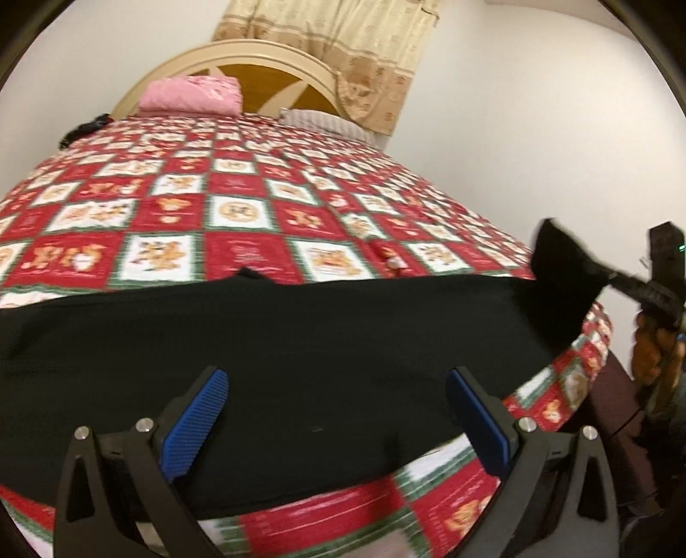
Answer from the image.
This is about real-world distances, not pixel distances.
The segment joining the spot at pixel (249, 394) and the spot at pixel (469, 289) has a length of 262 millimeters.
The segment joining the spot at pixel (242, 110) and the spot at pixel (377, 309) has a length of 1732 millimeters.
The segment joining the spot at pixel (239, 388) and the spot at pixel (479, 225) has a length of 866 millimeters.
